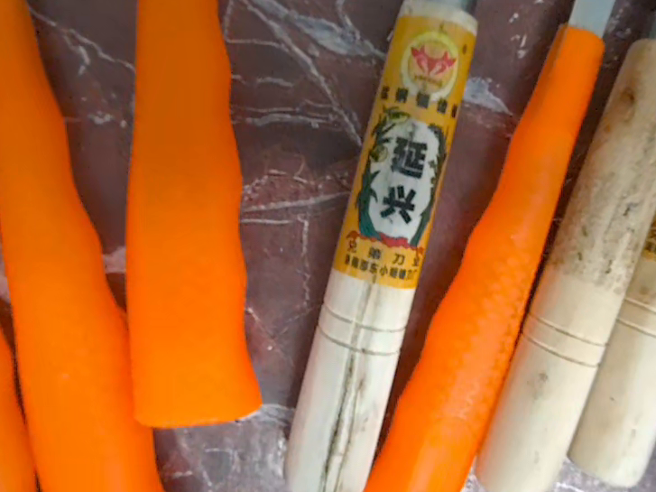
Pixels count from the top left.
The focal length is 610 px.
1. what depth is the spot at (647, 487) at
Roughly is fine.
199 millimetres.
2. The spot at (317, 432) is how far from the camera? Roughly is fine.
165 millimetres.
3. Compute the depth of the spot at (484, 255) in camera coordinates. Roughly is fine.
169 millimetres.
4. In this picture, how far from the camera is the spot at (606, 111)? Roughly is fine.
166 millimetres.
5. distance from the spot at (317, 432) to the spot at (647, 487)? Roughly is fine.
121 millimetres.
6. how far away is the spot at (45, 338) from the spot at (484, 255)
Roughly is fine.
116 millimetres.
